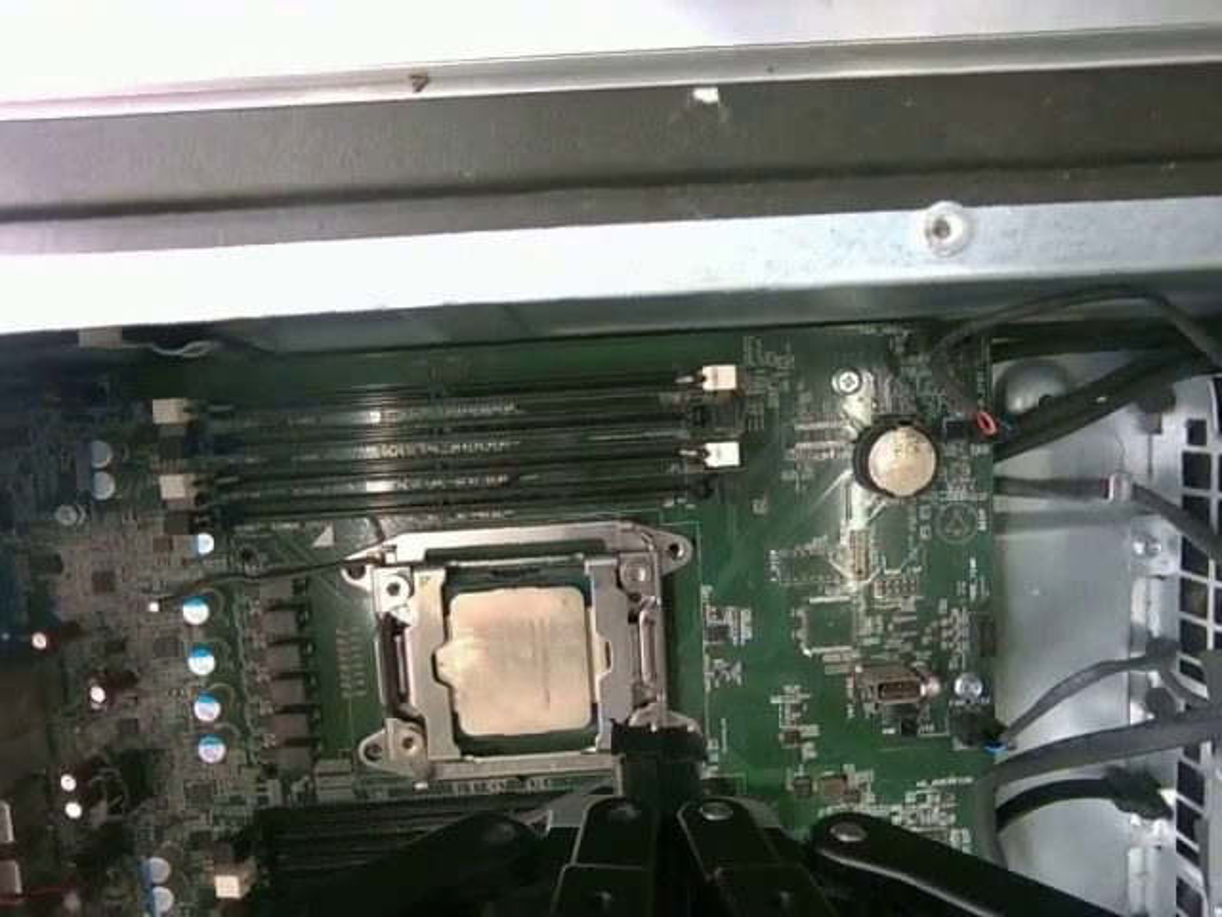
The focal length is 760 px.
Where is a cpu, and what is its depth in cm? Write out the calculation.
Location: (512, 661)
Edges: (436, 667), (588, 656)
Size in pixels = sqrt((588 - 436)^2 + (667 - 656)^2) = 152 px
True size: about 4.5 cm
Depth = focal length * true size / size in pixels = 760 * 4.5 / 152 = 22.5 cm
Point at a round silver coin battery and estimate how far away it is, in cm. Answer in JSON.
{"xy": [892, 461], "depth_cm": 22.1}
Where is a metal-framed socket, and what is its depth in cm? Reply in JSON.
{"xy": [405, 660], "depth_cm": 22.3}
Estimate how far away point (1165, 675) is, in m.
0.246
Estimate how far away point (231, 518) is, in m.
0.221
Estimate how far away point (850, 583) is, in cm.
23.0
